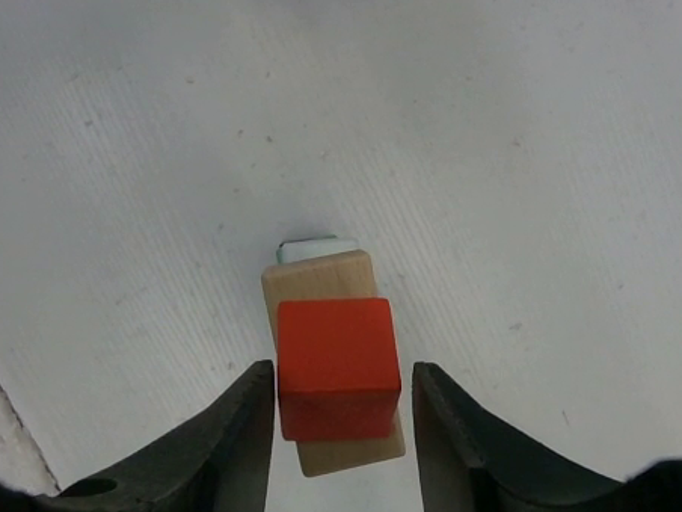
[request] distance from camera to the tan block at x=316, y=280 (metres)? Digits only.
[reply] 0.153
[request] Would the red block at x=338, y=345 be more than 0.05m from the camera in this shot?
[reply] yes
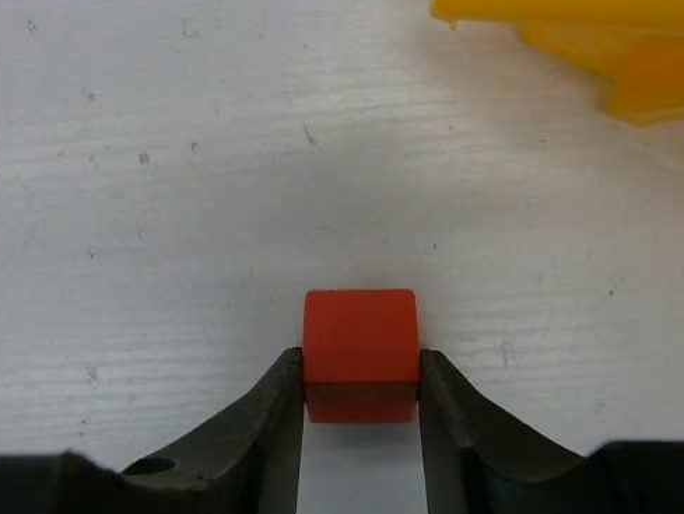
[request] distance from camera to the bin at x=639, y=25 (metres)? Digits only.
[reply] 0.084
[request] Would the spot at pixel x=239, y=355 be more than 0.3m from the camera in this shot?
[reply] no
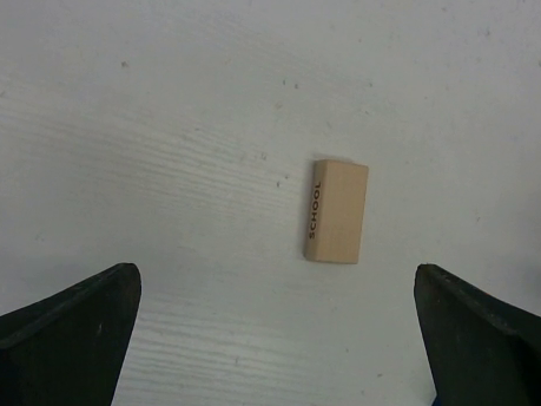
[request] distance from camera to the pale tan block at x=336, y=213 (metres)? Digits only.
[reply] 0.266
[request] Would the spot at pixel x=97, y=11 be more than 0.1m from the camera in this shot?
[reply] yes
